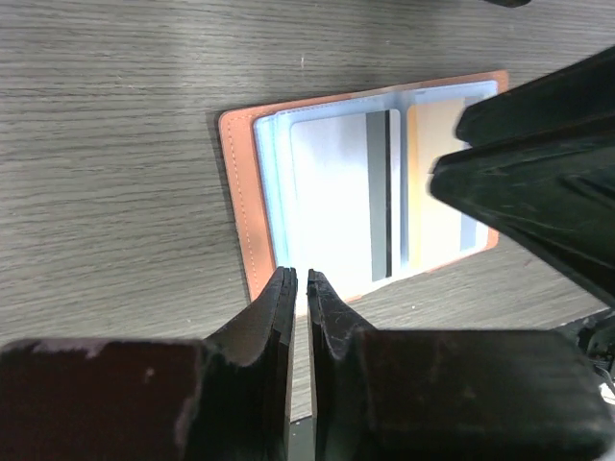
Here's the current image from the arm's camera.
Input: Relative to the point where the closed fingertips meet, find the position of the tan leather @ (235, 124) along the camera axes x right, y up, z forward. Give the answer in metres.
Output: (-0.025, 0.061, 0.000)
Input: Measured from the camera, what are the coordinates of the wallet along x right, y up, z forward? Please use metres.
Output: (0.009, 0.027, 0.168)
